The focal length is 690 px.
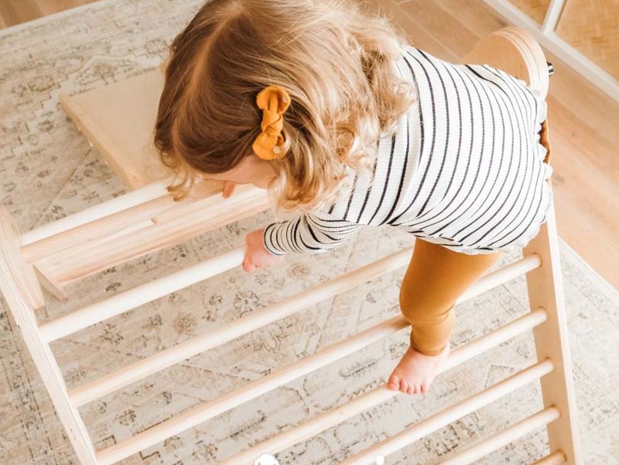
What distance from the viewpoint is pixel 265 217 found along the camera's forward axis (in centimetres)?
178

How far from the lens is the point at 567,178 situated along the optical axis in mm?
1891

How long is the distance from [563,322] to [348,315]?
553 millimetres

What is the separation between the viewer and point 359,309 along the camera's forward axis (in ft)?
5.32

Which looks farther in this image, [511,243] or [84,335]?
[84,335]

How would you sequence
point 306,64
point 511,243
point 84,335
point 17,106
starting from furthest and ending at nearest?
point 17,106 → point 84,335 → point 511,243 → point 306,64

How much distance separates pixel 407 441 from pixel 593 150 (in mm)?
1180

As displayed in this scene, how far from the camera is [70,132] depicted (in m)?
1.95

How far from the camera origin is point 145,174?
4.97ft

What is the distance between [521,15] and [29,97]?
1.58 m

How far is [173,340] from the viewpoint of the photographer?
1.56m

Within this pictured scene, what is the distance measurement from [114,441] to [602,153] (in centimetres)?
148

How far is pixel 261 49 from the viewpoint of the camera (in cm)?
71

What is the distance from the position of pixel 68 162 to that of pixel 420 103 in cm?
130

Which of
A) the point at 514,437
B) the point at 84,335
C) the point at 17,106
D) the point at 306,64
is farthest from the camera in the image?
the point at 17,106

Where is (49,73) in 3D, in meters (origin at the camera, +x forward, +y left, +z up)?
(2.11, 0.80, 0.49)

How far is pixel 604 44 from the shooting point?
6.77 feet

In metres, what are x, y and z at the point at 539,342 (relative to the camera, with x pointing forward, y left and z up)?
(1.24, -0.41, -0.20)

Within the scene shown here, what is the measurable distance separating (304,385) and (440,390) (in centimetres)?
29

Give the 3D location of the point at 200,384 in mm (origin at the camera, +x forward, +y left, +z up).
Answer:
(1490, 235, -328)

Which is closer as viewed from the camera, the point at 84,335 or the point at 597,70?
the point at 84,335

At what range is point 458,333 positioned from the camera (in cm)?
158

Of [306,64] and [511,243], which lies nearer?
[306,64]
